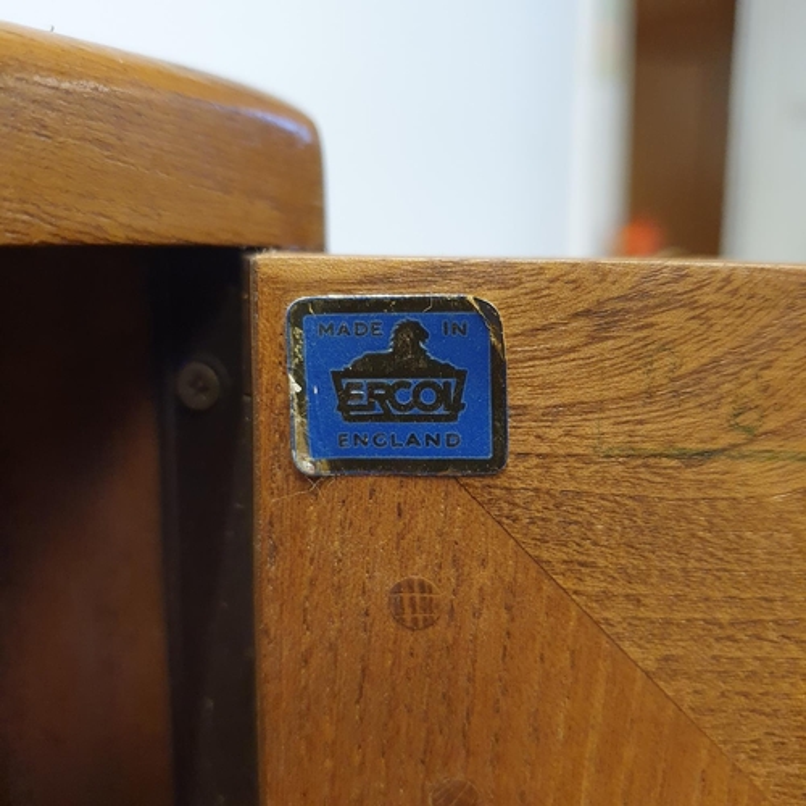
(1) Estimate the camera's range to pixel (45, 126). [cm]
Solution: 11.8
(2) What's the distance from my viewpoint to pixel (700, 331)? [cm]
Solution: 11.9
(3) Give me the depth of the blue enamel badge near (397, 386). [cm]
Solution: 12.2
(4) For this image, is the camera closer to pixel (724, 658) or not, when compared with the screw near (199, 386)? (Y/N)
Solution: Y.
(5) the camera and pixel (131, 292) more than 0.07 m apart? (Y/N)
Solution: Y.
